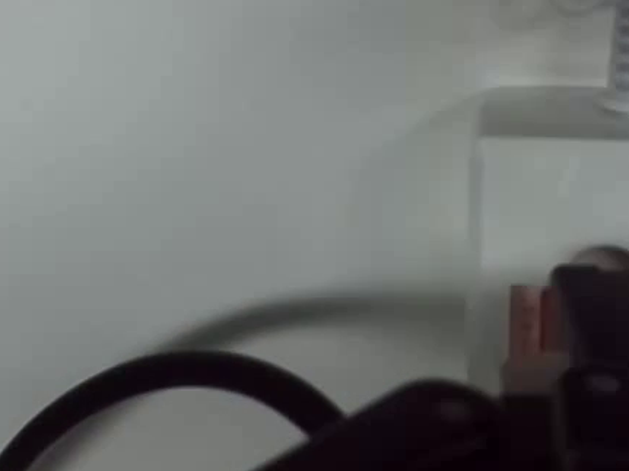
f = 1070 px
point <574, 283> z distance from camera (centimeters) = 15.9
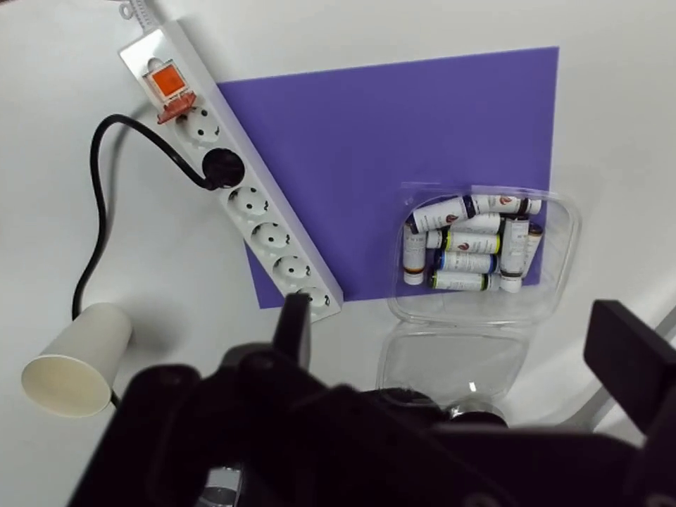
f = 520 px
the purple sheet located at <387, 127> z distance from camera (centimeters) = 51.0
